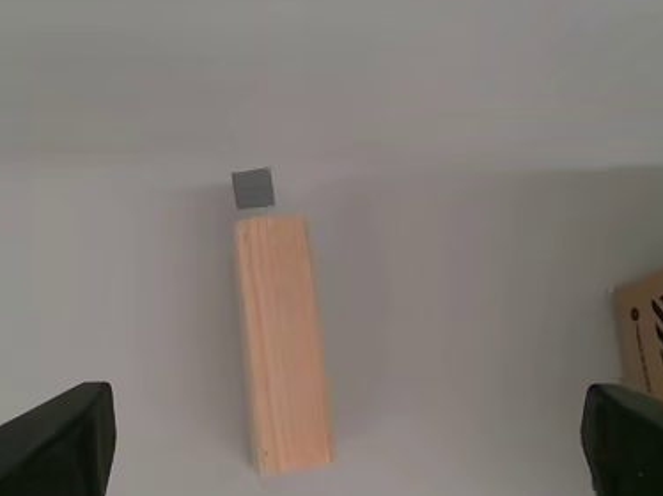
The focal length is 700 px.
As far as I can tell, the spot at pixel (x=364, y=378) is 15.2in from the camera.
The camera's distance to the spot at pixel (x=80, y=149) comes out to 15.6in.
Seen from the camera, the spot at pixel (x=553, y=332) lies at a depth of 16.2in.
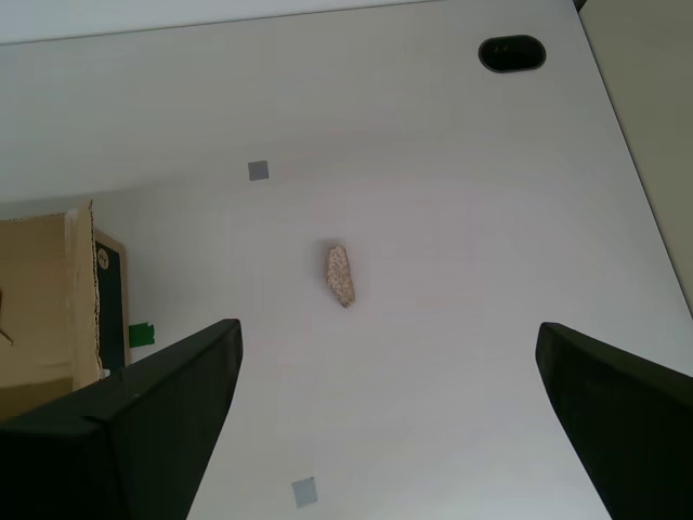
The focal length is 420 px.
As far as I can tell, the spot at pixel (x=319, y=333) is 19.1in from the camera.
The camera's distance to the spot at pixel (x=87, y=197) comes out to 20.1in.
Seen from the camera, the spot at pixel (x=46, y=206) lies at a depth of 19.8in.
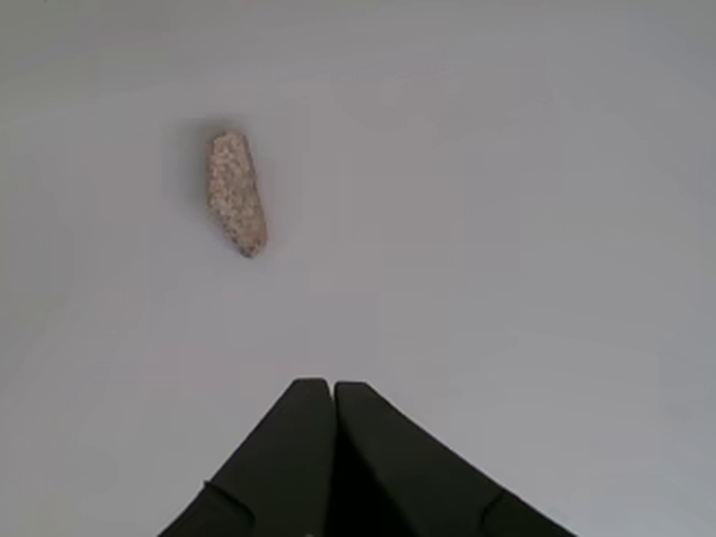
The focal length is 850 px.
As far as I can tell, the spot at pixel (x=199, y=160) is 19.1in from the camera.
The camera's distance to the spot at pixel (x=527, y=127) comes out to 20.4in.
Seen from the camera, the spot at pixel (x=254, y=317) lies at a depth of 18.8in.
